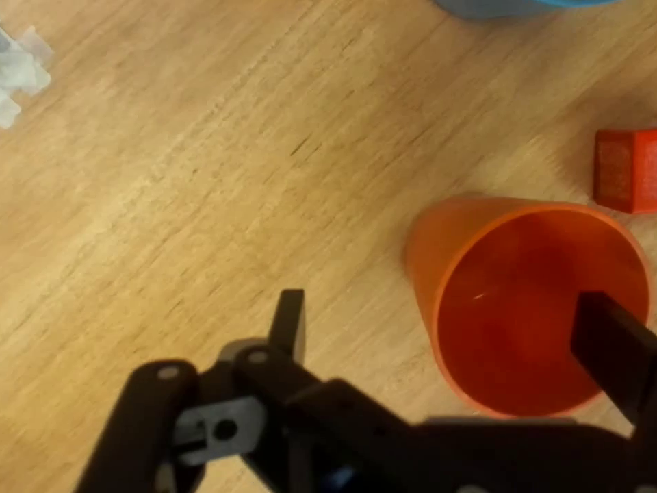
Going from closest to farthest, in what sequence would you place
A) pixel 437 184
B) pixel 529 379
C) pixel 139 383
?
pixel 139 383 < pixel 529 379 < pixel 437 184

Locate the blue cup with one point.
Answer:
(519,5)

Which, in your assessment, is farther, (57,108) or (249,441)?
(57,108)

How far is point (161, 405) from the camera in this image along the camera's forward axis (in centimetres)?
9.8

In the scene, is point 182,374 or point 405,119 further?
point 405,119

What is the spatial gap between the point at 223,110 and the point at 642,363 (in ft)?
0.597

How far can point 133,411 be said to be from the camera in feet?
0.316

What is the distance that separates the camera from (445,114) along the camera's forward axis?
230 mm

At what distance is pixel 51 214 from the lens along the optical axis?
0.749 feet

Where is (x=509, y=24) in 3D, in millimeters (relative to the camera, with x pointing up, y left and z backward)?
(99, -81, -221)

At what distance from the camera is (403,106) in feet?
0.746

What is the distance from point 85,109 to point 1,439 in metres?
0.170

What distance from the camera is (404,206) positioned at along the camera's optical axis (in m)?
0.239

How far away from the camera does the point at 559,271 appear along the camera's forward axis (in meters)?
0.214

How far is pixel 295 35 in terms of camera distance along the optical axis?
21.6cm

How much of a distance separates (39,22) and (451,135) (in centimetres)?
18.1

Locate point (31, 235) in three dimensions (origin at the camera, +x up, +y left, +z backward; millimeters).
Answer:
(5, 133, -230)

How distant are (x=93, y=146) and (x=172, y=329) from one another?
9.1 cm
